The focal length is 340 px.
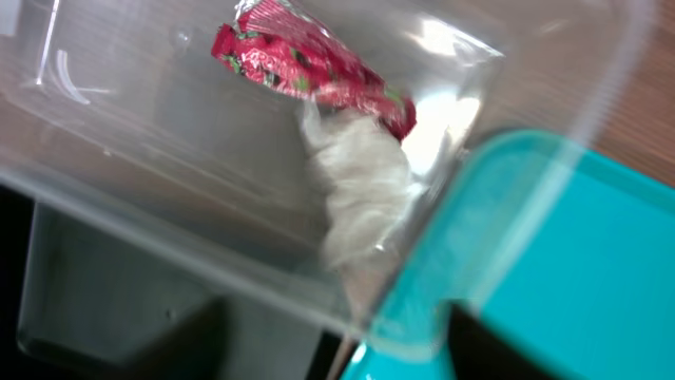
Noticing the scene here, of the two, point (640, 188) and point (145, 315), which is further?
point (145, 315)

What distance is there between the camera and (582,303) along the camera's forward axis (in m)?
0.266

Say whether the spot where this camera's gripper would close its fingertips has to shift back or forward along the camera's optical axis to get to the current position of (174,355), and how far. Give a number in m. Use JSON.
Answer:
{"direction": "back", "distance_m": 0.034}

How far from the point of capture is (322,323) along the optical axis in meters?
0.281

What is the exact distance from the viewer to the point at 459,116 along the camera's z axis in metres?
0.242

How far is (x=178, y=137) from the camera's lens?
0.839 ft

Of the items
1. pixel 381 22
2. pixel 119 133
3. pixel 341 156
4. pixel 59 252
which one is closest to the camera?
pixel 341 156

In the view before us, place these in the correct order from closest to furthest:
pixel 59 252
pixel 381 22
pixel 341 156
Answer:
pixel 341 156 < pixel 381 22 < pixel 59 252

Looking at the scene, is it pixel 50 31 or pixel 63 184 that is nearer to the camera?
pixel 50 31

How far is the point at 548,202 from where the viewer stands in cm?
25.1

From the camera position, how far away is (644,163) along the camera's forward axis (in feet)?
0.803

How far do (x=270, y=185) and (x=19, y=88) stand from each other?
19.4cm

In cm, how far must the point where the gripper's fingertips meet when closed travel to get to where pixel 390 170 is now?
13.0

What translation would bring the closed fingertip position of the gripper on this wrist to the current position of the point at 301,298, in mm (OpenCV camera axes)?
(-29, 53, 182)

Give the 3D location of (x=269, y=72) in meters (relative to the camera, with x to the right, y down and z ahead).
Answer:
(-0.040, -0.069, 0.198)

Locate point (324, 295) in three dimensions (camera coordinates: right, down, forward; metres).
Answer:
(-0.011, 0.083, 0.275)

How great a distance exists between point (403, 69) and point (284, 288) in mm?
190

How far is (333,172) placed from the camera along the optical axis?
0.704ft

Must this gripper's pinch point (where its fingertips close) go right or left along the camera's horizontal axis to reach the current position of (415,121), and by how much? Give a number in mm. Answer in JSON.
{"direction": "right", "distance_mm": 50}

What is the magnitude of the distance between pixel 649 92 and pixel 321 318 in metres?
0.291

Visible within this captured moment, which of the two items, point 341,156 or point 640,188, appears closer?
point 341,156

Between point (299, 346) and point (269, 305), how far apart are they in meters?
0.044

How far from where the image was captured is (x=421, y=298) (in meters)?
0.271

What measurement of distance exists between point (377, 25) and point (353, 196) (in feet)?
0.388

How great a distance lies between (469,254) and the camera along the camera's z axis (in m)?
0.262

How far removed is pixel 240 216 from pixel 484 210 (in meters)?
0.185

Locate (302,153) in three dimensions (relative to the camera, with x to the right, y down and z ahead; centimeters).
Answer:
(-2.7, -2.8, 25.4)
